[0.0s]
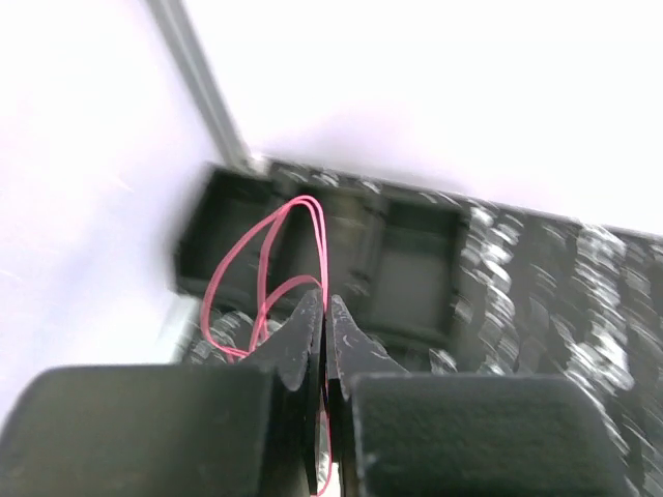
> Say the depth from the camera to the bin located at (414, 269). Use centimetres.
about 55.1 cm
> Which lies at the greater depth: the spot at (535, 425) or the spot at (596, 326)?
the spot at (596, 326)
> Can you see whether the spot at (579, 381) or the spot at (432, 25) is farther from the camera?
the spot at (579, 381)
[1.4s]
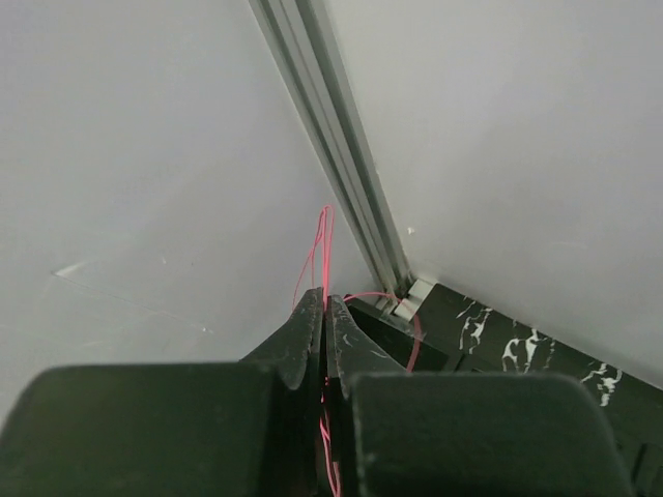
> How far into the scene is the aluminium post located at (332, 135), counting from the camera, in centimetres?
about 29.2 cm
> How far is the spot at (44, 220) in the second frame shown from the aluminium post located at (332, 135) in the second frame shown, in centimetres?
about 18.4 cm
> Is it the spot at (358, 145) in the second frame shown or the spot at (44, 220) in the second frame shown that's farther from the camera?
the spot at (358, 145) in the second frame shown
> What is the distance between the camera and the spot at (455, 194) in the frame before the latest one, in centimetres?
about 59.9 cm
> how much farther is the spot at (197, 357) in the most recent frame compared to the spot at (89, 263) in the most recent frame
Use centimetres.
about 8.8 cm
